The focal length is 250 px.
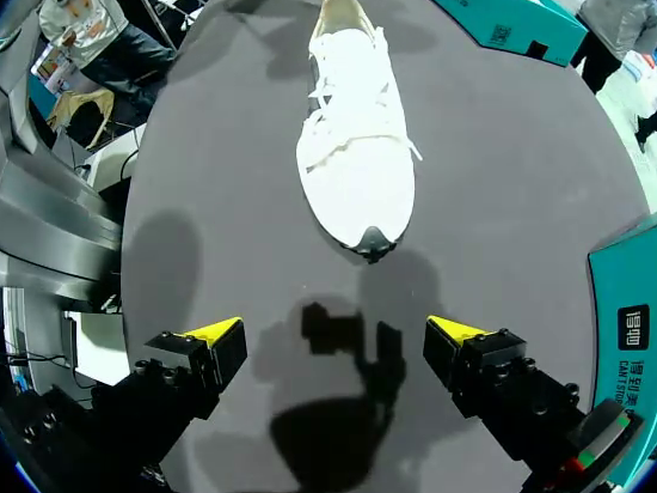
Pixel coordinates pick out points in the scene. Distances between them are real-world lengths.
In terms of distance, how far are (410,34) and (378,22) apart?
70 millimetres

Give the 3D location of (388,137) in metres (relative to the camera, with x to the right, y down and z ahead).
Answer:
(0.049, -0.088, 0.187)

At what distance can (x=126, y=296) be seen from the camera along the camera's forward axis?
0.248m

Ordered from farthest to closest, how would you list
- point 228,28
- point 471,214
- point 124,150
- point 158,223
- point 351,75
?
point 124,150
point 228,28
point 158,223
point 471,214
point 351,75

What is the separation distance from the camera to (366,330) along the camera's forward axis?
0.217 m

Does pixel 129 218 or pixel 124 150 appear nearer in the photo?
pixel 129 218

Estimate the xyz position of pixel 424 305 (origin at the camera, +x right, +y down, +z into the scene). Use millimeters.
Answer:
(88, 55, 217)

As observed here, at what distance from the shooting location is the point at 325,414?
0.201 metres

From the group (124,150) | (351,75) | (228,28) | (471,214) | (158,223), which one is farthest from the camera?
(124,150)

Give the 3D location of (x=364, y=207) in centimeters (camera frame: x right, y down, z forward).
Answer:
(2.7, -2.9, 18.8)

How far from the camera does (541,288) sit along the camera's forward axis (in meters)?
0.202

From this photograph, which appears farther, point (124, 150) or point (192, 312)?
point (124, 150)

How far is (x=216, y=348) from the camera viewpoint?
8.3 cm

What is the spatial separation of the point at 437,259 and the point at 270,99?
284 millimetres

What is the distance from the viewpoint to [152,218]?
269mm

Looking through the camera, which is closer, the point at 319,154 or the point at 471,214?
the point at 319,154

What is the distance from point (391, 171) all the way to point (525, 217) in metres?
0.180

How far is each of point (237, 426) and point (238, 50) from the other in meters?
0.561

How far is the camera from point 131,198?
283mm

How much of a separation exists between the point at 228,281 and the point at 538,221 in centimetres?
34.9

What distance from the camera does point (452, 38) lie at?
0.302 meters

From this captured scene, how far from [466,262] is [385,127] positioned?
0.485 feet

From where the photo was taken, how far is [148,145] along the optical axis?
303 millimetres
